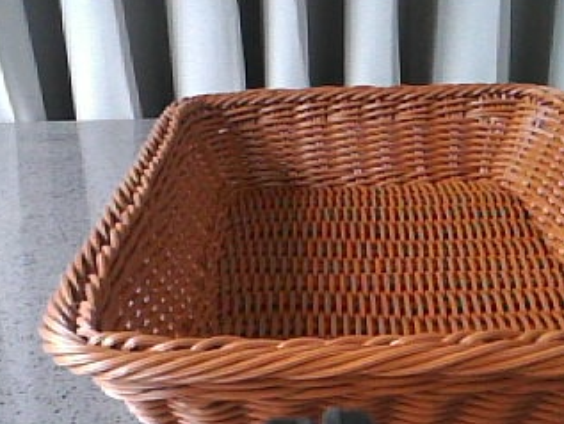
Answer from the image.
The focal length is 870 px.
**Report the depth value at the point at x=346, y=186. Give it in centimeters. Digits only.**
54.5

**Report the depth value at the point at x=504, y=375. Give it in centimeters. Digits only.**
24.0

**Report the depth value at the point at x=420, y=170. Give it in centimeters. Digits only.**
54.4

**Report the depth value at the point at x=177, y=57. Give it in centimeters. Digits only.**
77.2

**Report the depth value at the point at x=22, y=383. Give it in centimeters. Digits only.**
36.6

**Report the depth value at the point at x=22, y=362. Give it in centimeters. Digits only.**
38.3

